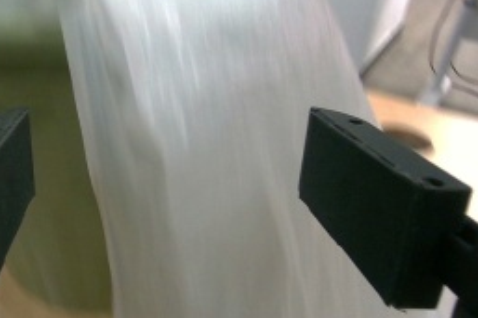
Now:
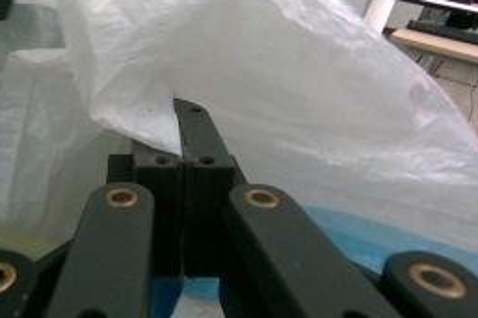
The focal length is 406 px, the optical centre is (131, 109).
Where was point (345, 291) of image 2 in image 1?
on the gripper
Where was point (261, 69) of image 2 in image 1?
out of view
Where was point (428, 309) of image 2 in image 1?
on the gripper
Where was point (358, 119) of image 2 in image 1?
out of view
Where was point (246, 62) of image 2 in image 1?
out of view
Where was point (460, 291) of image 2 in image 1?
on the gripper
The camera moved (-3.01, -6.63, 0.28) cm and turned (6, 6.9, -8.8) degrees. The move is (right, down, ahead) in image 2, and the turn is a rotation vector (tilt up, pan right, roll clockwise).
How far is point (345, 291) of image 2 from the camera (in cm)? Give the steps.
In image 1: it moves with the camera, so can't triangulate
Depth by eye: about 5.0 cm
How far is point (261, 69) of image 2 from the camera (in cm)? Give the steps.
In image 1: out of view, so can't triangulate
Depth by eye: about 13.3 cm
